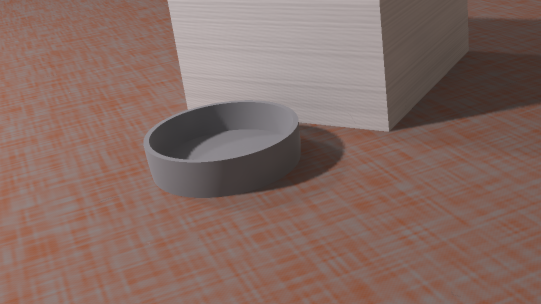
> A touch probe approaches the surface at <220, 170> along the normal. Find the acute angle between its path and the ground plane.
roughly 1 degree
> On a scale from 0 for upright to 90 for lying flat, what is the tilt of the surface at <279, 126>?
roughly 4 degrees
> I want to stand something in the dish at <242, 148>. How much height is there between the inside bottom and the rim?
roughly 11 millimetres
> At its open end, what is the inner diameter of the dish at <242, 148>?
roughly 50 millimetres
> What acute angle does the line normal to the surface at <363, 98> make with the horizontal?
roughly 0 degrees
